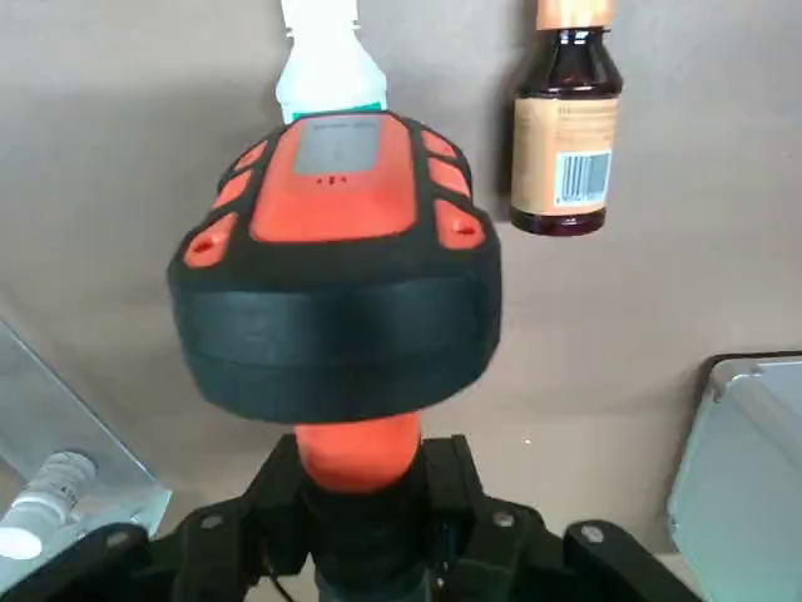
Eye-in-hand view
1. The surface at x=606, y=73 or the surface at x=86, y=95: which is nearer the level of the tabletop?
surface at x=86, y=95
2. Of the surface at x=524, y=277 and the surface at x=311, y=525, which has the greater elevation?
surface at x=311, y=525
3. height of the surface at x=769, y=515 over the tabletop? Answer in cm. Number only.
7.8
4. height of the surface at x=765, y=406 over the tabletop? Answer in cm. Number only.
4.6
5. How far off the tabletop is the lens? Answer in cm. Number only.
24.2
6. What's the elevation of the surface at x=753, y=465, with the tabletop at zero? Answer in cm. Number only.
5.9
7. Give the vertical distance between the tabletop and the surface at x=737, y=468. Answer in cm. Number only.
5.0
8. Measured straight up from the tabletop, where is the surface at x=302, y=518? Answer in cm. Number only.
16.5
